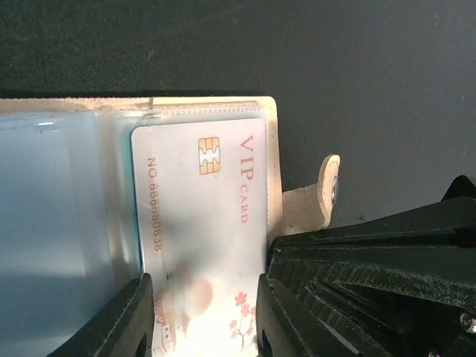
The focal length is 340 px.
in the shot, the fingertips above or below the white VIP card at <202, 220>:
Below.
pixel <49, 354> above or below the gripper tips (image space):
Below.
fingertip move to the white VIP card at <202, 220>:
Left by 0.001 meters, up by 0.013 meters, forward by 0.020 meters.
